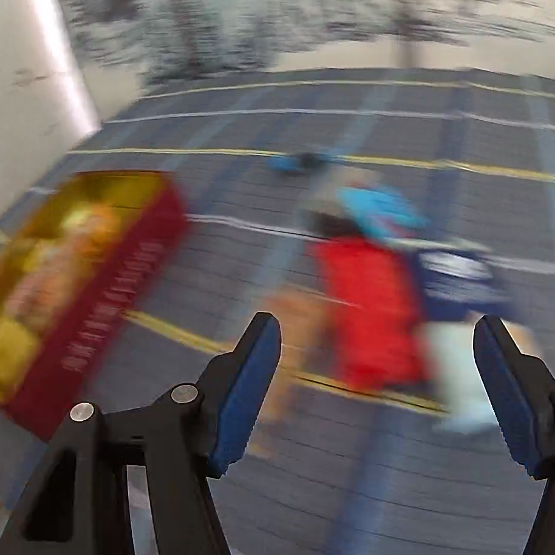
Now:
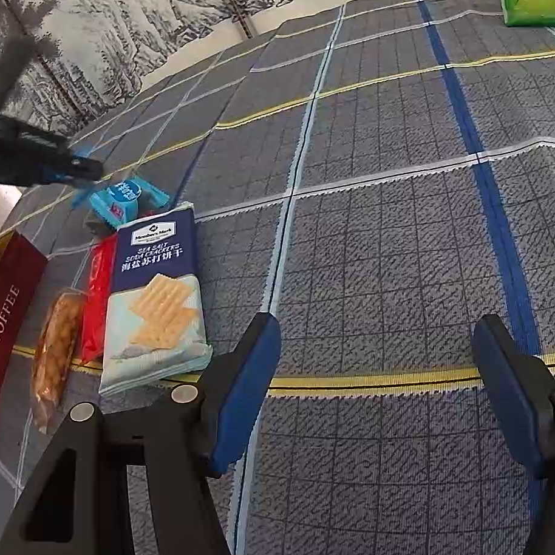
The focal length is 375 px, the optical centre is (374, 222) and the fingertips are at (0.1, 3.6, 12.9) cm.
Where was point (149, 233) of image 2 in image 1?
[445, 262]
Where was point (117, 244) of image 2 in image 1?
[391, 258]
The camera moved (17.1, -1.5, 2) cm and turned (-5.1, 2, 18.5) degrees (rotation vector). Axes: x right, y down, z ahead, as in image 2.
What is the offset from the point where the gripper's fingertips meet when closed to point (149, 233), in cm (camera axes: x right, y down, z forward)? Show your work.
Match in image 1: (445, 262)
Lens distortion: too large to triangulate
Depth by eye ≈ 19.4 cm
Right of the camera ≈ -13.4 cm
Down from the camera ≈ 0.6 cm
Offset = (right, down, depth) − fingertips = (-13.4, 0.6, 19.4) − (0.1, 3.6, 12.9) = (-13.5, -3.0, 6.5) cm
Is that point where the fingertips would close? no
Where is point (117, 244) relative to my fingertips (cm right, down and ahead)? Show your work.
Match in image 1: (391, 258)
Lens distortion: too large to triangulate
Depth by eye ≈ 18.8 cm
Right of the camera ≈ -15.6 cm
Down from the camera ≈ 1.3 cm
Offset = (right, down, depth) − fingertips = (-15.6, 1.3, 18.8) − (0.1, 3.6, 12.9) = (-15.7, -2.3, 5.9) cm
Is that point where the fingertips would close? no
